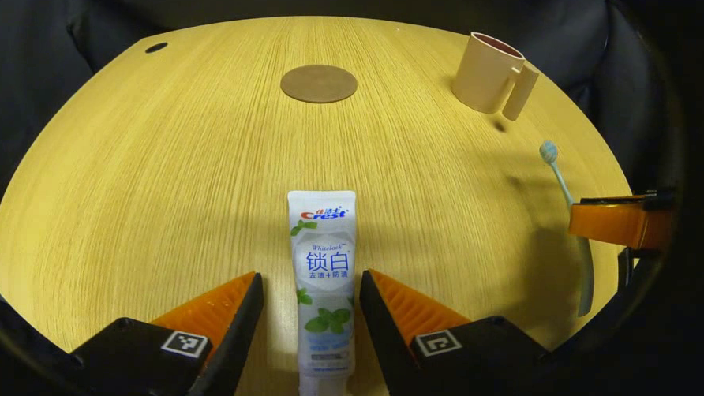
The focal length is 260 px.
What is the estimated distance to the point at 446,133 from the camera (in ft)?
0.809

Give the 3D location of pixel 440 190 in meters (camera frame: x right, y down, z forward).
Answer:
(0.074, -0.006, 0.203)

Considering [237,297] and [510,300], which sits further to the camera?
[510,300]

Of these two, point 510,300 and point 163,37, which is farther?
point 163,37

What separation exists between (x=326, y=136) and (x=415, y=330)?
0.188 m

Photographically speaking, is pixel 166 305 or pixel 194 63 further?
pixel 194 63

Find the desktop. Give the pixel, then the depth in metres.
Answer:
[167,163], 0.178 metres

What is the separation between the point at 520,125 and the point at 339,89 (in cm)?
25.8

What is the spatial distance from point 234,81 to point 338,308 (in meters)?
0.302

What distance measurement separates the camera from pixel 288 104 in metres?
0.241

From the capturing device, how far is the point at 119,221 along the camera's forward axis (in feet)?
0.456

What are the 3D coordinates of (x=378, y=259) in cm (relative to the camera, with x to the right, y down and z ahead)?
(1.8, 4.6, 16.4)

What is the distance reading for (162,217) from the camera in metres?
0.151

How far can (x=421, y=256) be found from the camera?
6.66 inches

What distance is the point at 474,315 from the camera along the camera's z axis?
148mm

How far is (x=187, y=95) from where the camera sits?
9.24 inches

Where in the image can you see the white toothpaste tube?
(324,282)

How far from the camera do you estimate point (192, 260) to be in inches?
5.53

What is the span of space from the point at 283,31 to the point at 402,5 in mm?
436
